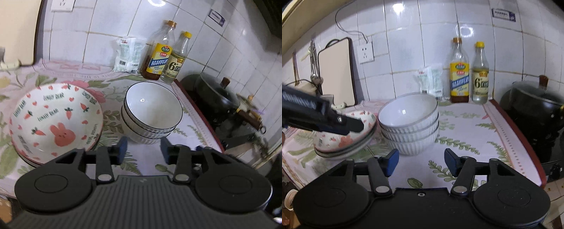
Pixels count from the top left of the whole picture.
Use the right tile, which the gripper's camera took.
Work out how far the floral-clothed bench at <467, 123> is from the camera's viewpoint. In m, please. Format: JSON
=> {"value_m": 0.366}
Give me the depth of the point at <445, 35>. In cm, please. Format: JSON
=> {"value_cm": 44.0}
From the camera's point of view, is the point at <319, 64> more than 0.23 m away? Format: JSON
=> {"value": true}
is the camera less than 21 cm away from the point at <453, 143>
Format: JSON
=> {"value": false}
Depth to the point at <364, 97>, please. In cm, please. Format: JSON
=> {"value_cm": 64.3}
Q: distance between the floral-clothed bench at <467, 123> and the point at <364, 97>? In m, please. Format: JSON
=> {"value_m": 0.531}
